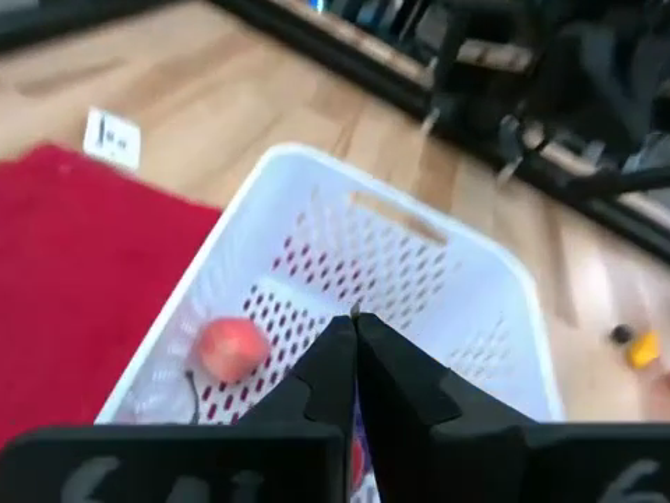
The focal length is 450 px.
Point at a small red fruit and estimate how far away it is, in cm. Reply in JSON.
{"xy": [232, 347], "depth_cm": 20.9}
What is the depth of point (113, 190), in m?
0.28
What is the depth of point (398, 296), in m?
0.28
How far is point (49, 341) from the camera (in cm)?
20.6
